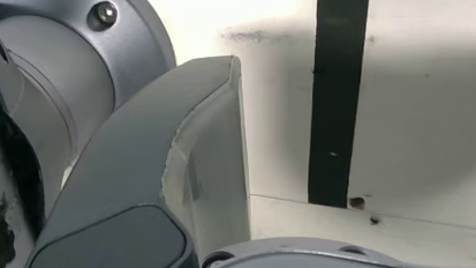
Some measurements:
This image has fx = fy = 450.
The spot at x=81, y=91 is 4.2 cm above the table.
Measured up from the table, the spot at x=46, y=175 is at 7.6 cm.
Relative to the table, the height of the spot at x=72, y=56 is 3.4 cm.
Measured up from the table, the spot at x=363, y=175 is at 0.0 cm.
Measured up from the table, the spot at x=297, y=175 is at 0.0 cm.
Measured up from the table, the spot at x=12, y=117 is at 8.1 cm.
